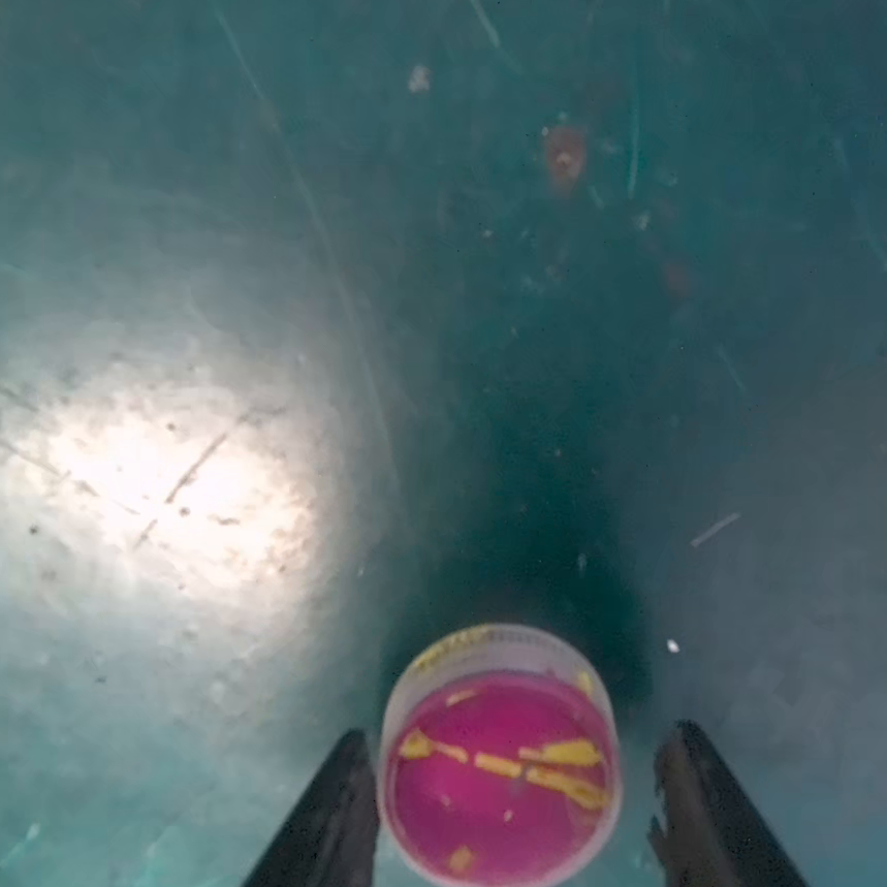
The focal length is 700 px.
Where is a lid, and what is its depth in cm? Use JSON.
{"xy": [501, 774], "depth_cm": 8.4}
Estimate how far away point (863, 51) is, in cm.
8.5
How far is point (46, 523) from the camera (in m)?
0.094
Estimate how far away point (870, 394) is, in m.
0.095
